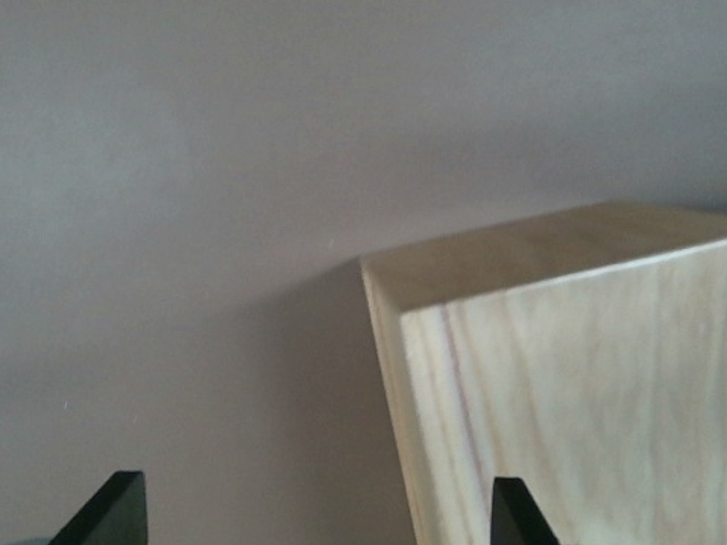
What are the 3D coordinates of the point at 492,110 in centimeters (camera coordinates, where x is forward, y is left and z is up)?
(55.6, -12.1, 15.2)

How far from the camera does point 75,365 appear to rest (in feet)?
1.81

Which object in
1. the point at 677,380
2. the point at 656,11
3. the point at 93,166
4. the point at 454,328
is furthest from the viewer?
the point at 656,11

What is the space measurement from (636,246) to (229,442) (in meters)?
0.41

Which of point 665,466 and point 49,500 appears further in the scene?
point 49,500

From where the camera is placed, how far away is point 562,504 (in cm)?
40.0

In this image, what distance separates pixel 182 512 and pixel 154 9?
48.0 cm

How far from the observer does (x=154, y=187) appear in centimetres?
53.1

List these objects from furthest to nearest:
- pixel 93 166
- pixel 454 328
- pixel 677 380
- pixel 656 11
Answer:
pixel 656 11
pixel 93 166
pixel 677 380
pixel 454 328

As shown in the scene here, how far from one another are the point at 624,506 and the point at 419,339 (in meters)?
0.20

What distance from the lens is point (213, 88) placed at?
52.2 centimetres

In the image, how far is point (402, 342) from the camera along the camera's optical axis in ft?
1.20

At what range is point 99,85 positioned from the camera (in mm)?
510

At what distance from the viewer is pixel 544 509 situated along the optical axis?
39.9cm

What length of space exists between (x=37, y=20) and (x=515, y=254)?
441mm

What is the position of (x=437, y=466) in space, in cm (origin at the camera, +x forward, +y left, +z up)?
(38.2, -4.9, -12.8)

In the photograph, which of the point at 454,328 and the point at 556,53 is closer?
the point at 454,328

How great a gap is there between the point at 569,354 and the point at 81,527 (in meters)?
0.32

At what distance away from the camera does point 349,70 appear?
53.3cm

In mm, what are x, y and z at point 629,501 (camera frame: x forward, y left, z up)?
(408, -186, -161)

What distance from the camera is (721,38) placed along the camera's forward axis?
0.57m

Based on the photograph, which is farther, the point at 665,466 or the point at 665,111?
the point at 665,111

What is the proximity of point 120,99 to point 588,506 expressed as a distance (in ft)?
1.63
